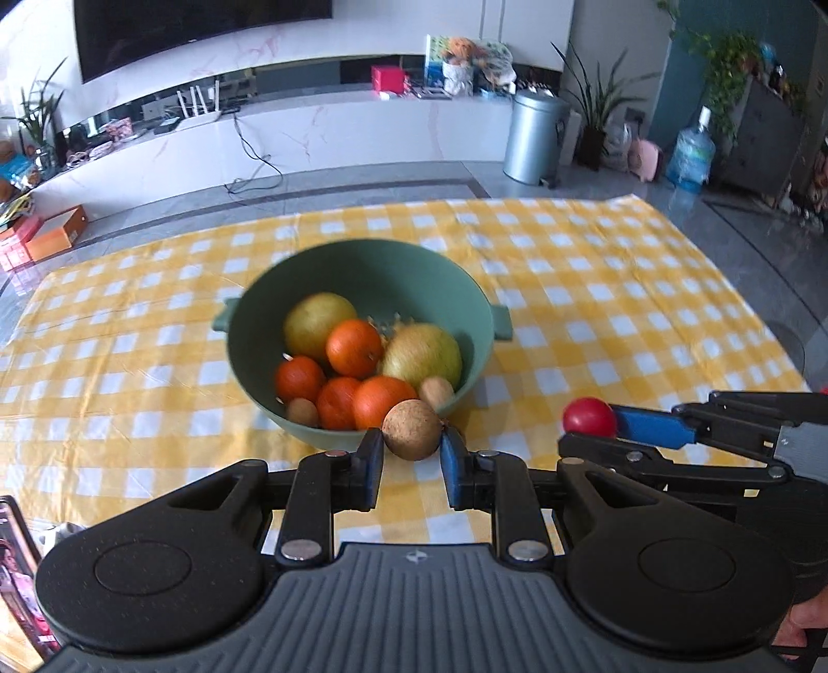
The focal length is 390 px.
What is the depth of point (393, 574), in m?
0.054
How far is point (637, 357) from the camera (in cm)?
36.5
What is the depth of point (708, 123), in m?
1.561
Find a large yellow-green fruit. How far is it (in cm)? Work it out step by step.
Pixel: (311, 321)
Edges: (295, 355), (336, 294)
Apparent span = sqrt((336 - 295)**2 + (355 - 294)**2) = 73 px
Real span ~ 6.1 cm
Distance = focal length * real span / apparent span = 390 * 6.1 / 73 = 32.6 cm
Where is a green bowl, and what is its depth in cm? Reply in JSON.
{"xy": [386, 279], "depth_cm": 35.5}
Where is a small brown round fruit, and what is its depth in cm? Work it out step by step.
Pixel: (412, 428)
Edges: (393, 407), (430, 454)
Apparent span = sqrt((430 - 393)**2 + (454 - 407)**2) = 60 px
Real span ~ 2.3 cm
Distance = focal length * real span / apparent span = 390 * 2.3 / 60 = 14.9 cm
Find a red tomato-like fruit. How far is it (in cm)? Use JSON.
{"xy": [590, 419], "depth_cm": 18.6}
